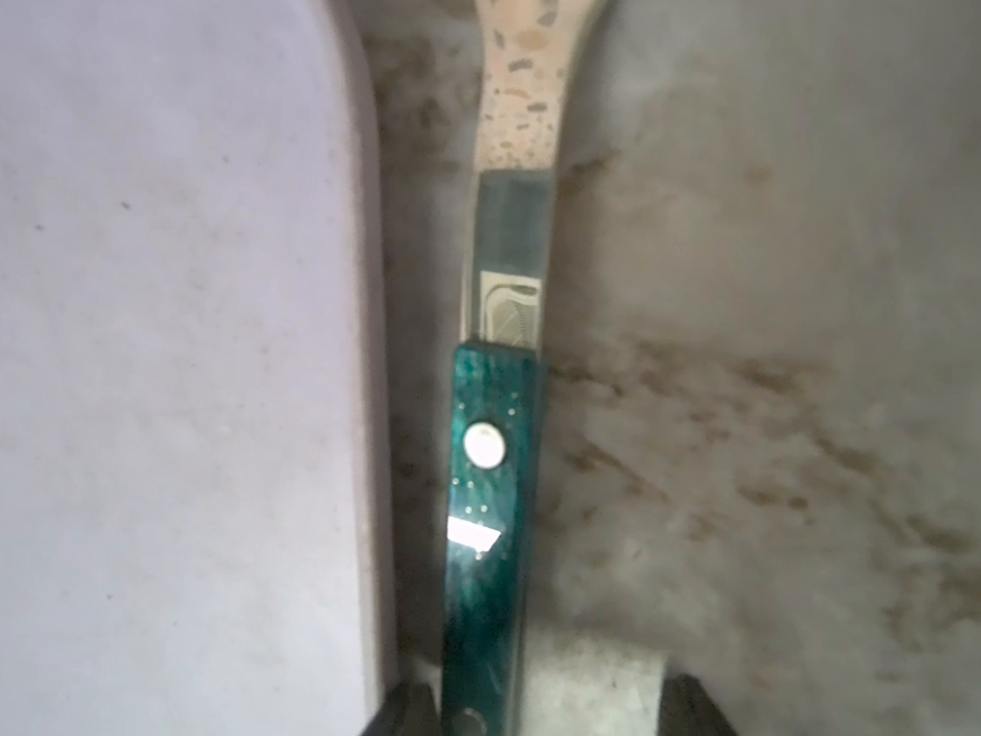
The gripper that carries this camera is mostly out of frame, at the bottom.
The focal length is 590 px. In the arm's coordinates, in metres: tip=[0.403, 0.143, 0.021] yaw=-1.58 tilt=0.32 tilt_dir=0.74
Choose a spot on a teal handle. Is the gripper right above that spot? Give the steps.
Teal handle: pixel (490, 546)
Going straight down, the gripper lands at: (560, 688)
Error right in the picture ≈ -0.010 m
Error up in the picture ≈ 0.027 m
Picture right, in the arm's axes = (cos(yaw), sin(yaw)) = (cos(-1.58), sin(-1.58)) = (-0.009, -1.000)
Picture up, in the arm's axes = (-sin(yaw), cos(yaw)) = (1.000, -0.009)
Move = error right · picture right + error up · picture up = -0.010 · (-0.009, -1.000) + 0.027 · (1.000, -0.009) = (0.027, 0.010) m
New position = tip + move = (0.403, 0.143) + (0.027, 0.010) = (0.430, 0.153) m
Distance to move = √(0.027² + 0.010²) = 0.029 m
Lined up (within 0.02 m)? 0.029 ≥ 0.02, so no
